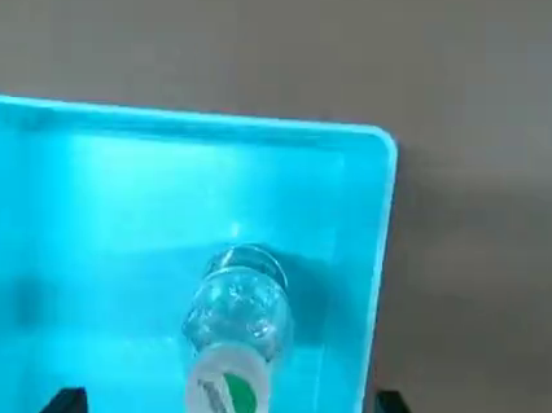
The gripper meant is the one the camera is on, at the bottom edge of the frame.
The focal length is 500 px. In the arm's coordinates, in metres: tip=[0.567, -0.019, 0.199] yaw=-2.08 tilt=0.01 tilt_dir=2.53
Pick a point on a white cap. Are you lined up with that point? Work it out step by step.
White cap: pixel (227, 385)
Going straight down, the gripper lands at: (238, 366)
Gap right in the picture ≈ -0.003 m
Gap up in the picture ≈ -0.006 m
Picture right, in the arm's axes = (cos(yaw), sin(yaw)) = (cos(-2.08), sin(-2.08)) = (-0.487, -0.873)
Picture up, in the arm's axes = (-sin(yaw), cos(yaw)) = (0.873, -0.487)
Move = gap right · picture right + gap up · picture up = -0.003 · (-0.487, -0.873) + (-0.006) · (0.873, -0.487) = (-0.004, 0.006) m
New position = tip + move = (0.567, -0.019) + (-0.004, 0.006) = (0.563, -0.013) m
Length of the move = √((-0.004)² + 0.006²) = 0.007 m
Lined up (within 0.02 m)? 0.007 < 0.02, so yes
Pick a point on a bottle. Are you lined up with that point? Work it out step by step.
Bottle: pixel (239, 320)
Going straight down, the gripper lands at: (238, 366)
Gap right in the picture ≈ -0.002 m
Gap up in the picture ≈ 0.002 m
Picture right, in the arm's axes = (cos(yaw), sin(yaw)) = (cos(-2.08), sin(-2.08)) = (-0.487, -0.873)
Picture up, in the arm's axes = (-sin(yaw), cos(yaw)) = (0.873, -0.487)
Move = gap right · picture right + gap up · picture up = -0.002 · (-0.487, -0.873) + 0.002 · (0.873, -0.487) = (0.003, 0.001) m
New position = tip + move = (0.567, -0.019) + (0.003, 0.001) = (0.570, -0.018) m
Length of the move = √(0.003² + 0.001²) = 0.003 m
Lined up (within 0.02 m)? 0.003 < 0.02, so yes
